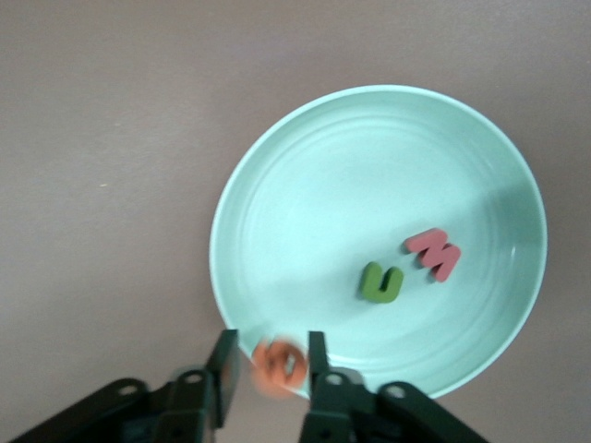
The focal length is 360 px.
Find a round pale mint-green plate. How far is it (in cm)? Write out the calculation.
Position in the image: (370, 166)
Endpoints: (224, 189), (541, 280)
Span in the image = √((541 − 224)² + (280 − 189)²) = 330 px
Real span ≈ 19.5 cm
Distance = focal length × real span / span in the image = 360 × 19.5 / 330 = 21.3 cm
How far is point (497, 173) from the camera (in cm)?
21.0
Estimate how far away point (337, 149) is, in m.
0.217
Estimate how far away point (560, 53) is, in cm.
21.2
